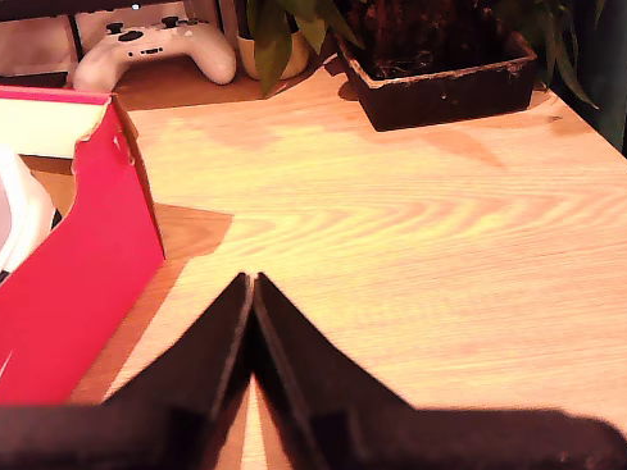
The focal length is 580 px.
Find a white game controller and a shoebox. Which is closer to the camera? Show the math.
White game controller: pixel (178, 36), depth ≈ 56.9 cm
Shoebox: pixel (27, 343), depth ≈ 24.8 cm
Depths: 24.8 < 56.9
Closer to the camera: shoebox
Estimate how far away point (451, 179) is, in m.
0.38
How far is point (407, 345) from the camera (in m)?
0.28
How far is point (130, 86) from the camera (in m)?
0.60
